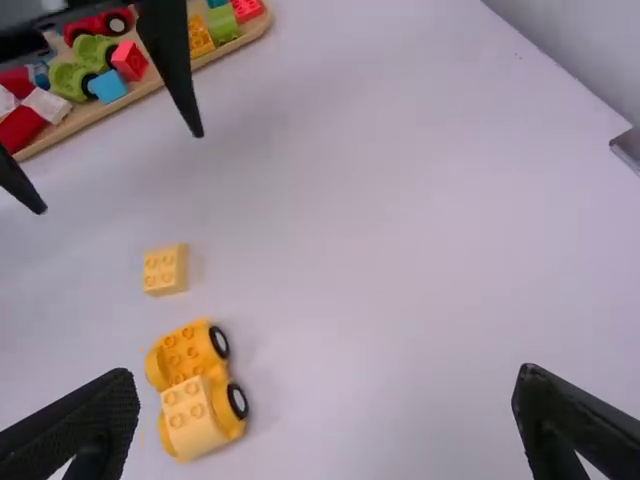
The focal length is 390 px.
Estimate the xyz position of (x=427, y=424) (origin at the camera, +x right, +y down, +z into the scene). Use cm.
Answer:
(7.4, 12.6, 27.4)

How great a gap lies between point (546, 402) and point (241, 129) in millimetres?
394

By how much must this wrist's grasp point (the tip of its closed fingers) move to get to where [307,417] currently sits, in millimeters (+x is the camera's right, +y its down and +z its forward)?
(-11, 94, 196)

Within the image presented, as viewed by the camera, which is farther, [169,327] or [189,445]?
[169,327]

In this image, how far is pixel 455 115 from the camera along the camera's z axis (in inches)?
14.74

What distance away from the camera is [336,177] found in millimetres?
371

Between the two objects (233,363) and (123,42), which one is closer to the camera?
(233,363)

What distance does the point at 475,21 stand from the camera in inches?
16.51

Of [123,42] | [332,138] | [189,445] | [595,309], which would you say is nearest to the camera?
[189,445]

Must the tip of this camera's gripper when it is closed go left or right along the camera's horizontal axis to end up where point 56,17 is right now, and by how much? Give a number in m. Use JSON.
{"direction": "left", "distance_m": 0.117}

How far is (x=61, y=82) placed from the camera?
46.6cm

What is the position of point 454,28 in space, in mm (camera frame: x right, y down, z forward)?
(144, -234, 421)

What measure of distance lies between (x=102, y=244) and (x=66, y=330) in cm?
8.7

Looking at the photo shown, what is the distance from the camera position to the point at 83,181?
1.419ft

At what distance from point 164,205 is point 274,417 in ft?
0.766

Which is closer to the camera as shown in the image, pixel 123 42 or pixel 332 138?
pixel 332 138

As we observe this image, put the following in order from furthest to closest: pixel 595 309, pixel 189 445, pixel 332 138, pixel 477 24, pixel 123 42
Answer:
pixel 123 42, pixel 477 24, pixel 332 138, pixel 595 309, pixel 189 445

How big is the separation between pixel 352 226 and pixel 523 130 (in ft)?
0.589

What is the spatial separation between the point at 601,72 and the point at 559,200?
148mm

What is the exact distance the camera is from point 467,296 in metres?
0.304

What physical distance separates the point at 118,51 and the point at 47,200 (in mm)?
192

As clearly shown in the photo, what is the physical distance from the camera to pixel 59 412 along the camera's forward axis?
70mm

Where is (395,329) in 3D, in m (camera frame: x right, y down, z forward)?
(0.057, 0.066, 0.304)

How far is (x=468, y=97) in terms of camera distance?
0.380m

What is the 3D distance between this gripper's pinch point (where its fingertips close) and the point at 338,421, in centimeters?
21.3

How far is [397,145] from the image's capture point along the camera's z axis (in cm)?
37.3

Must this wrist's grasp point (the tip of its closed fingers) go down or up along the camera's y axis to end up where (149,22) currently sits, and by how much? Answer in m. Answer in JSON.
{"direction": "up", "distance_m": 0.153}
